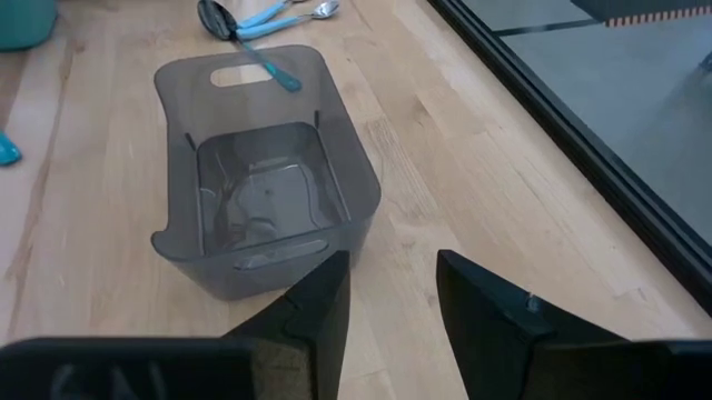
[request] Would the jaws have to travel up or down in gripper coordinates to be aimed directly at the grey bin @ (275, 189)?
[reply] To aim directly at the grey bin @ (275, 189), the end effector must shift, in its own frame, down.
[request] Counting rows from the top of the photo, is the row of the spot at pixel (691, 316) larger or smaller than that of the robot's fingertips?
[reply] The row number is larger for the spot at pixel (691, 316).
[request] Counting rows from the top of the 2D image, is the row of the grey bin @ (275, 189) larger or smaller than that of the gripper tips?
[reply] The row number is smaller for the grey bin @ (275, 189).
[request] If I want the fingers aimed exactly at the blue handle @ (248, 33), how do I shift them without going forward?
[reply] I'd say 15.2 cm to the left and 9.6 cm up.
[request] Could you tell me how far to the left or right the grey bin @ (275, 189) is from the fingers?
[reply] Should be 8.6 cm to the left.
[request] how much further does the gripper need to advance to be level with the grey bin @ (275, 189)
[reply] The grey bin @ (275, 189) is 21.3 cm ahead.
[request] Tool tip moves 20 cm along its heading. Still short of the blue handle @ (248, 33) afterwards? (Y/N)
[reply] Y
